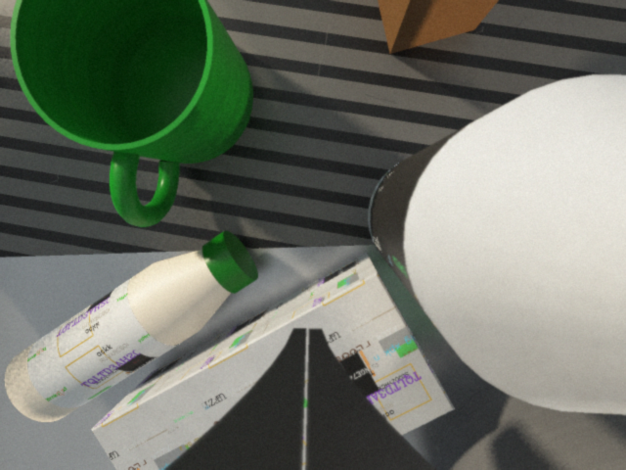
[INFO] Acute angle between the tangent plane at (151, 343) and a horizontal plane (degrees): 35
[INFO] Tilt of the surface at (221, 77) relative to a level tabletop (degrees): 90
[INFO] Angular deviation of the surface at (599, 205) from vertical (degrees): 28
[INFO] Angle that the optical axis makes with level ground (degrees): 84
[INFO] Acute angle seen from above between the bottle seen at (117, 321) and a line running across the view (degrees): 33
